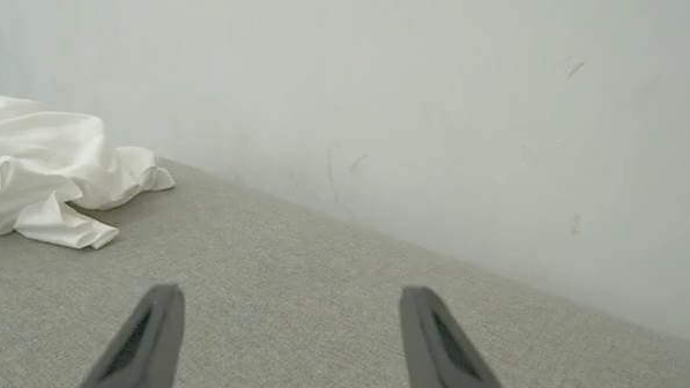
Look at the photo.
[request] What is the range offset of pixel (274,15) behind pixel (486,90)? A rough figure will do. Spell it out.
[reply] Eleven centimetres
[request] Depth ordering question: pixel (576,179) in front of pixel (354,34) relative to the camera?
[reply] Yes
[request] Is pixel (224,210) nearer the camera than pixel (207,357), or is it the reverse?
[reply] Pixel (207,357)
[request] Say the depth of pixel (531,165). A rough figure will do. Spell it out.
[reply] Fifty centimetres
